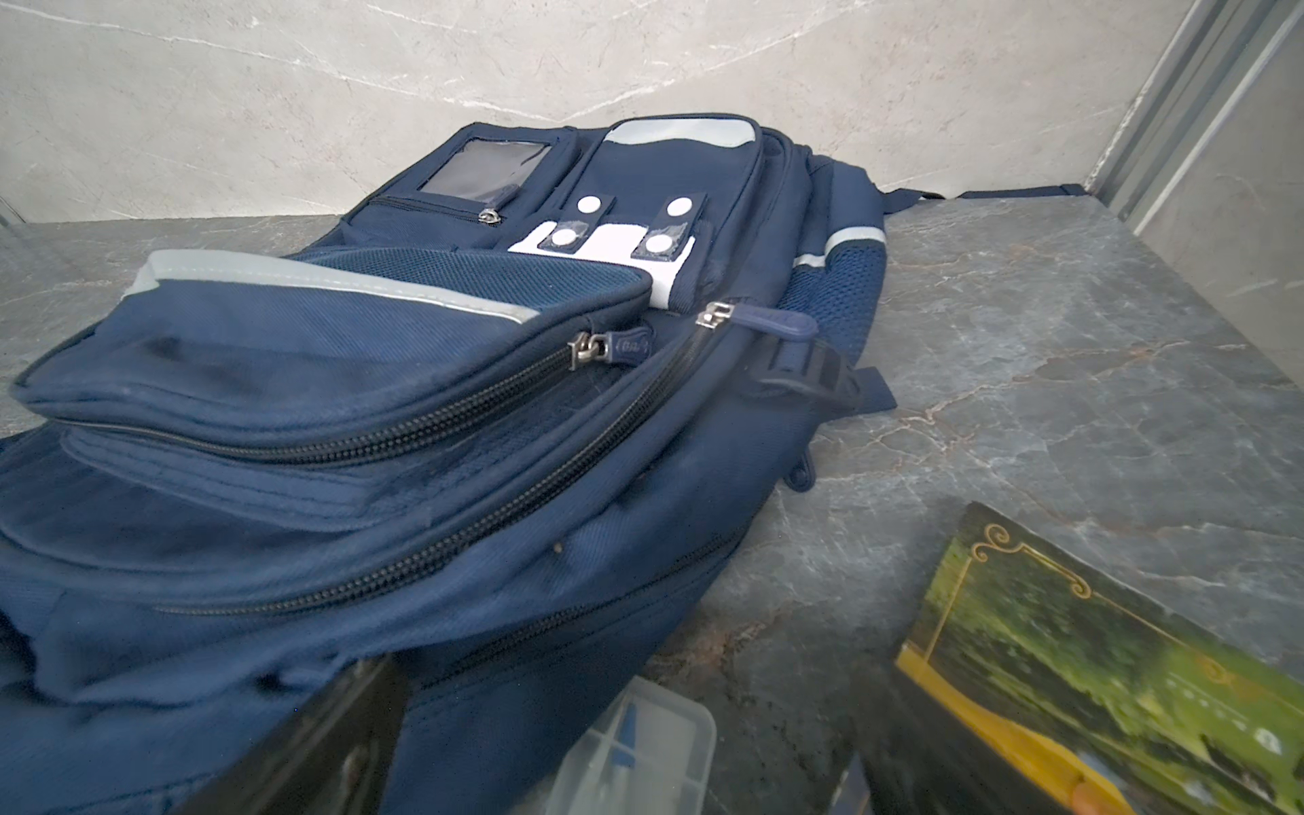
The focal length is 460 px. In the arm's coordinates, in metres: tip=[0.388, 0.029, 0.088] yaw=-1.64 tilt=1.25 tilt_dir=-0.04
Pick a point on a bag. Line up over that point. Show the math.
Bag: at (441, 439)
Going straight down, the gripper lands at: (644, 750)
Error right in the picture ~ -0.049 m
Error up in the picture ~ 0.050 m
Picture right, in the arm's axes = (cos(yaw), sin(yaw)) = (cos(-1.64), sin(-1.64)) = (-0.069, -0.998)
Picture up, in the arm's axes = (-sin(yaw), cos(yaw)) = (0.998, -0.069)
Move = error right * picture right + error up * picture up = -0.049 * (-0.069, -0.998) + 0.050 * (0.998, -0.069) = (0.053, 0.045) m
Target = tip + move = (0.388, 0.029) + (0.053, 0.045) = (0.441, 0.074) m
Distance to move = sqrt(0.053**2 + 0.045**2) = 0.070 m
Already lined up (within 0.02 m)? 0.070 >= 0.02, so no
